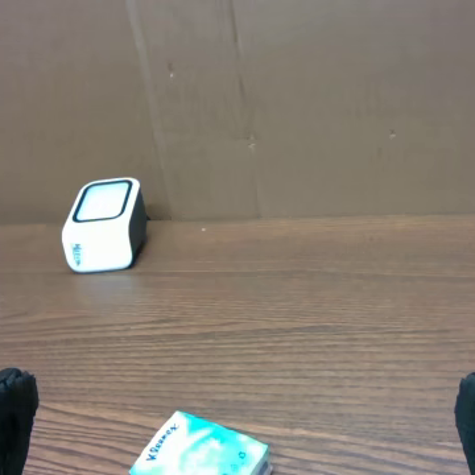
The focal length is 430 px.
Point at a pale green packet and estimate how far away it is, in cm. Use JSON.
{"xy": [194, 447], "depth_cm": 26.5}
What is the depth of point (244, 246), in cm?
57.7
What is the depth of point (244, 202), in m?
0.656
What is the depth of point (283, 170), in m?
0.617
